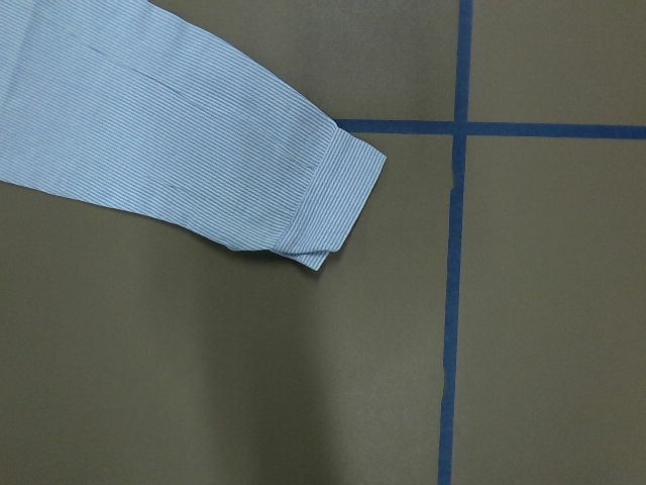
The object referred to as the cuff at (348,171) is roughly 0.102 m long.
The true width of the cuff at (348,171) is 0.044 m.
